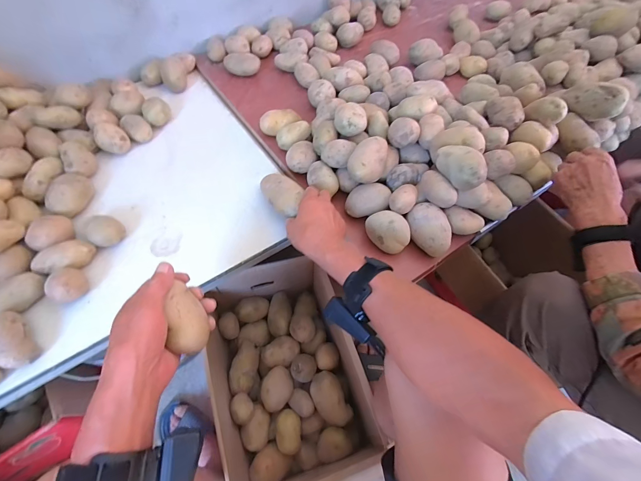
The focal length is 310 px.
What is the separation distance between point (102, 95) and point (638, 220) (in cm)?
112.2

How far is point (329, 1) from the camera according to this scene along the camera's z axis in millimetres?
867

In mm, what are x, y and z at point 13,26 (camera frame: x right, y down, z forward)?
(-558, -390, 583)

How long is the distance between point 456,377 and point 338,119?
0.455 metres

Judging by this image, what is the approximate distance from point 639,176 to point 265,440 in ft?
2.706

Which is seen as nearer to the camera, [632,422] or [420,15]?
[632,422]

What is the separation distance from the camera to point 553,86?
686 millimetres

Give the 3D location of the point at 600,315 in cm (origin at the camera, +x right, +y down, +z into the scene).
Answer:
(36.8, 9.9, 40.2)

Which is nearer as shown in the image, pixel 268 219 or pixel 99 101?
pixel 268 219

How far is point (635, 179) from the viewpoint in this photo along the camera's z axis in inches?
19.90

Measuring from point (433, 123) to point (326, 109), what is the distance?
0.205m

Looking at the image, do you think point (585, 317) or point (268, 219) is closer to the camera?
point (585, 317)

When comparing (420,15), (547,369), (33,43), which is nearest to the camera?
(547,369)

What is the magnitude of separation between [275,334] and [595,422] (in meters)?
0.623

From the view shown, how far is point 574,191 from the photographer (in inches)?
18.64

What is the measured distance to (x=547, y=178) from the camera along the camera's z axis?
1.834ft

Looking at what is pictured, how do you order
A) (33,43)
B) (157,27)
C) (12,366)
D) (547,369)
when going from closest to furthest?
(12,366) → (547,369) → (33,43) → (157,27)

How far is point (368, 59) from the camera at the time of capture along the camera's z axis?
748mm

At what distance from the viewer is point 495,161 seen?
527 mm

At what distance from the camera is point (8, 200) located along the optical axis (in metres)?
0.509

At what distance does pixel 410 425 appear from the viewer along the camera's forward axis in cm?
34.1

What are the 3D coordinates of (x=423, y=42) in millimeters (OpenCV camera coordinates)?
(252, -483, 766)

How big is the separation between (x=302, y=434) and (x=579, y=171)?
0.700m
